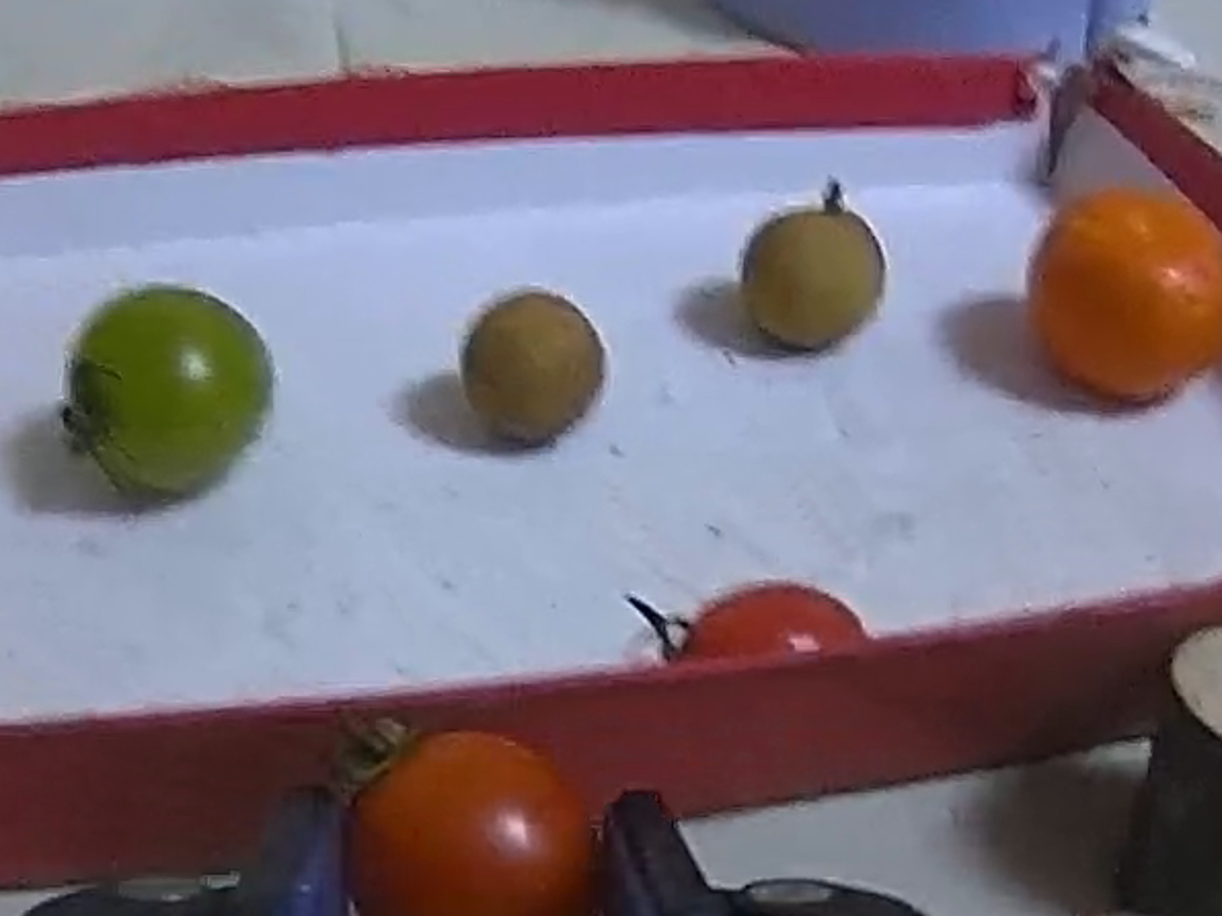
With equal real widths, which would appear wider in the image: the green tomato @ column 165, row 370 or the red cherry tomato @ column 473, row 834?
the red cherry tomato
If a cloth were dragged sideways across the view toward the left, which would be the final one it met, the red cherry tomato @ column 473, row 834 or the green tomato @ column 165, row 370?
the green tomato
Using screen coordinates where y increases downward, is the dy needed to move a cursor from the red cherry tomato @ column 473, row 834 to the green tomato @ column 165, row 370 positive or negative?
negative
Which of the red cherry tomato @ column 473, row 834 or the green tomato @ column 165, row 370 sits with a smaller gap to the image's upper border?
the green tomato
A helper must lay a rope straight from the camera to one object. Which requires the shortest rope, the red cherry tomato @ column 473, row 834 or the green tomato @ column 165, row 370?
the red cherry tomato
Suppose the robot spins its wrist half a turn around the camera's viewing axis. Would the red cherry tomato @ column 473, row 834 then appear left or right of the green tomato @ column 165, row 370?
left
